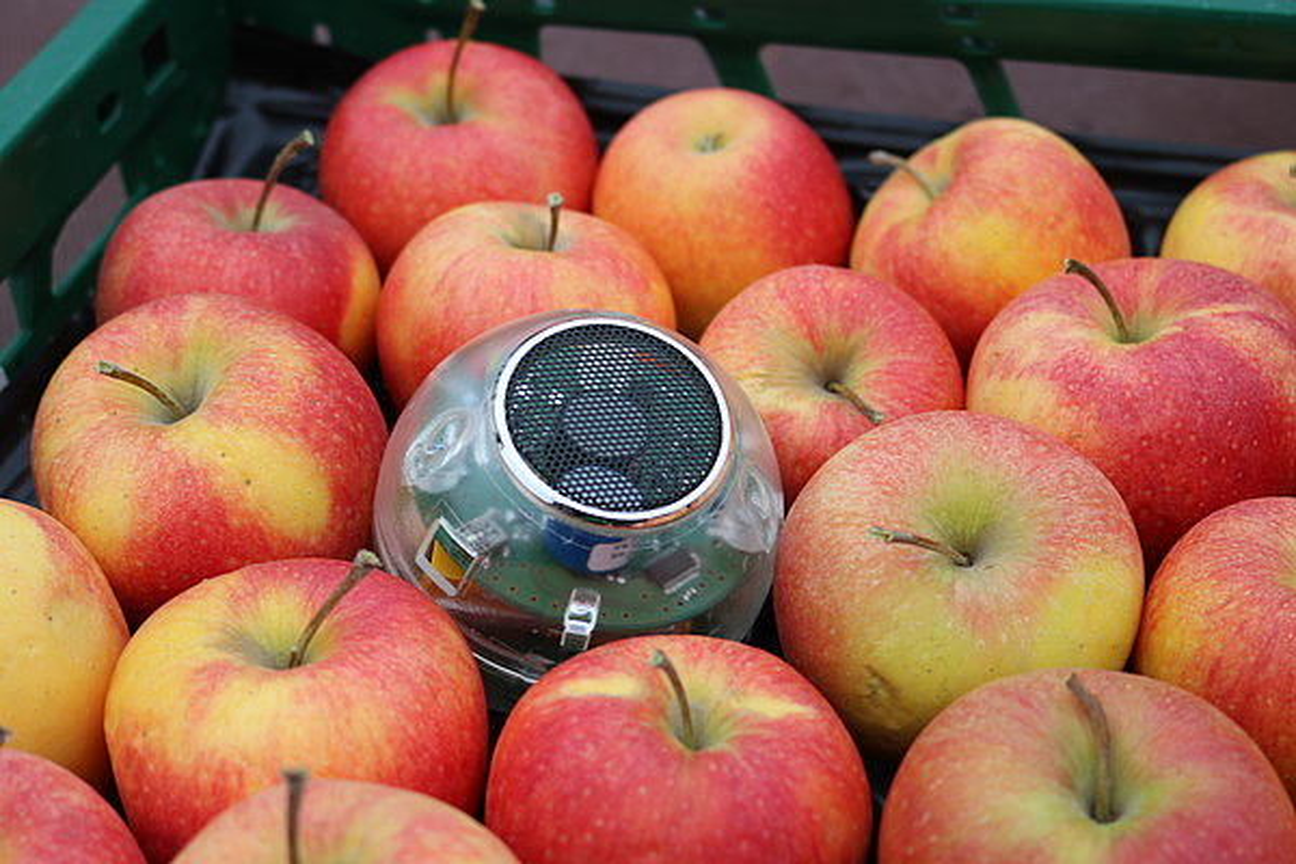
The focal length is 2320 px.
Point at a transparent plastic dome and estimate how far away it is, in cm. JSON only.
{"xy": [582, 493], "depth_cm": 44.8}
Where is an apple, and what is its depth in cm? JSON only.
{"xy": [951, 571], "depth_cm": 45.9}
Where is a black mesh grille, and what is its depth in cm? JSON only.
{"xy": [614, 417], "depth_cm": 45.9}
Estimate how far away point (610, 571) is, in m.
0.455
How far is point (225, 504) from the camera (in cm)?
48.1
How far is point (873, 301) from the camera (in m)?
0.533
